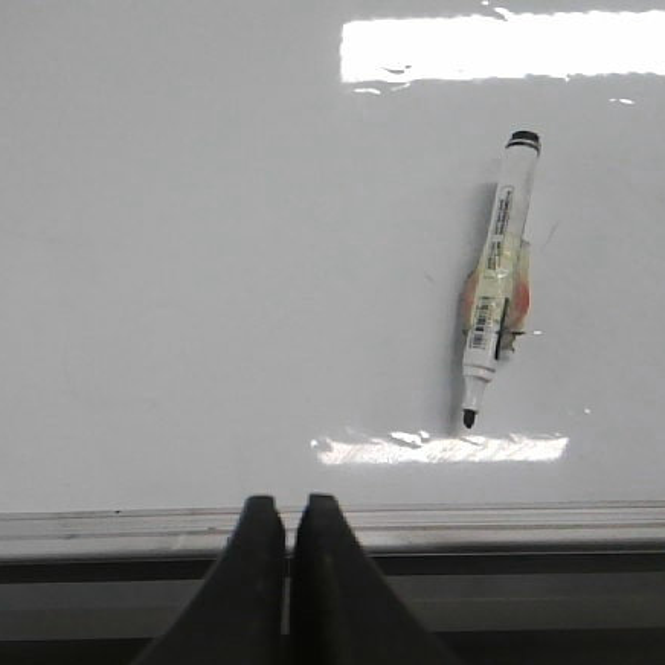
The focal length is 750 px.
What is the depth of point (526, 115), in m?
0.375
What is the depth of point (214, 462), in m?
0.331
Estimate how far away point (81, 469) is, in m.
0.329
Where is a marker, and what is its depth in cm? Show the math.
Location: (501, 296)
Opposite edges: (471, 277), (525, 281)
Apparent span = sqrt((525 - 471)^2 + (281 - 277)^2) = 54 px
True span: about 2.4 cm
Distance from the camera = focal length * true span / apparent span = 750 * 2.4 / 54 = 33.3 cm
